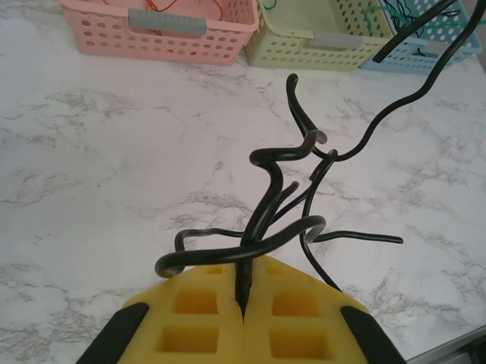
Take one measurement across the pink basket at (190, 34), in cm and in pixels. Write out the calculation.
Physical size ≈ 19.4 cm
Opposite edges: (74, 32), (252, 32)
Size in pixels = 252 - 74 = 178 px
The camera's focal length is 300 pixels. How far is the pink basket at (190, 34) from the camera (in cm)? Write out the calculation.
Distance = focal length · physical size / size in pixels = 300 · 19.4 / 178 = 32.7 cm
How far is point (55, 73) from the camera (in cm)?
33.2
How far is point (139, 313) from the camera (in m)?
0.06
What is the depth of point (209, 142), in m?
0.37
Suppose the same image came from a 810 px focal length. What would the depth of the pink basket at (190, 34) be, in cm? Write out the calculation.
Distance = focal length · physical size / size in pixels = 810 · 19.4 / 178 = 88.3 cm
